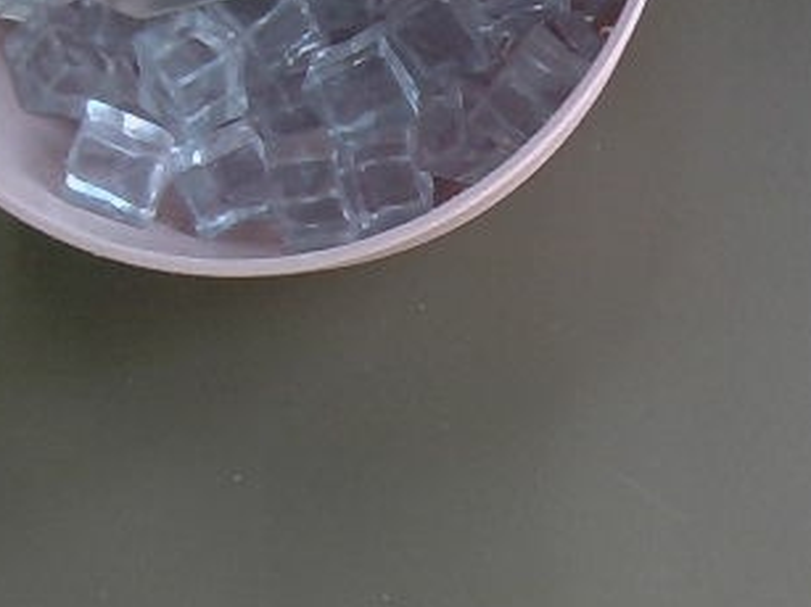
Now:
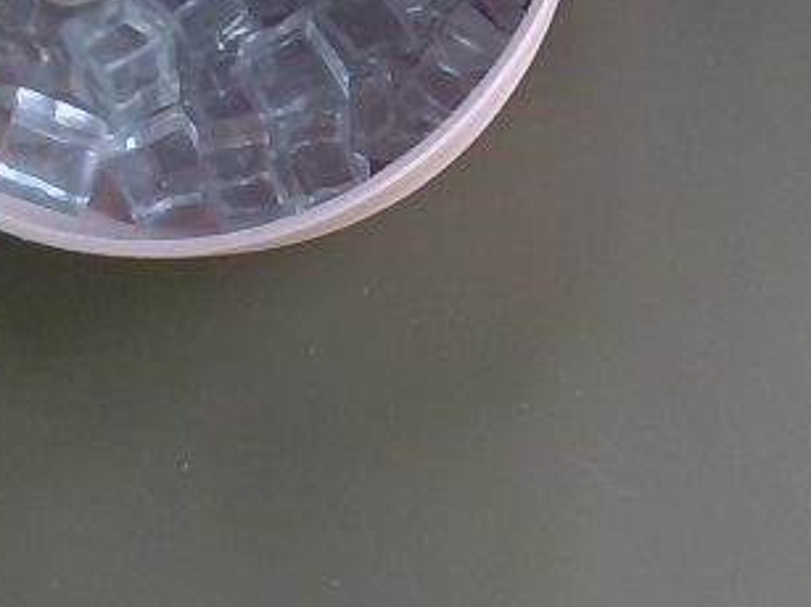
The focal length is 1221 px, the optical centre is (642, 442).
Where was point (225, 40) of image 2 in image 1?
[295, 56]
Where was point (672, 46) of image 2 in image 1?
[736, 68]
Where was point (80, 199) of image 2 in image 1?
[146, 211]
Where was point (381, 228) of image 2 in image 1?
[439, 244]
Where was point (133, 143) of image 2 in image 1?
[199, 157]
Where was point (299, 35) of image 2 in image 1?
[371, 53]
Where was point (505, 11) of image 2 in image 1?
[576, 31]
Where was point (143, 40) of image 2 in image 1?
[213, 55]
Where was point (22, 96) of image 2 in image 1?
[92, 108]
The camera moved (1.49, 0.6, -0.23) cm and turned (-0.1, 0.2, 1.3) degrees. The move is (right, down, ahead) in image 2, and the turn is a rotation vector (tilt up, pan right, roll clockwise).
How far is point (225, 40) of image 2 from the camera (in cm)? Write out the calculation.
Match in image 1: (295, 56)
Lens distortion: small
Without the rotation = (295, 56) rotated by (0.1, -0.2, -1.3) degrees = (281, 61)
Disparity in x = 281 - 225 = 56 px
Pixels from centre = 281 - 642 = -361 px
Depth = (focal length × move right - pixels from centre × move ahead) / disparity = (1221 × 1.49 - (-361) × (-0.23)) / 56 = (1819.29 - 83.03) / 56 = 1736.26 / 56 = 31.0 cm
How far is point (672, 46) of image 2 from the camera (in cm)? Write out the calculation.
Match in image 1: (736, 68)
Lens distortion: small
Without the rotation = (736, 68) rotated by (0.1, -0.2, -1.3) degrees = (723, 64)
Disparity in x = 723 - 672 = 51 px
Pixels from centre = 723 - 642 = 81 px
Depth = (focal length × move right - pixels from centre × move ahead) / disparity = (1221 × 1.49 - 81 × (-0.23)) / 51 = (1819.29 - (-18.63)) / 51 = 1837.92 / 51 = 36.0 cm
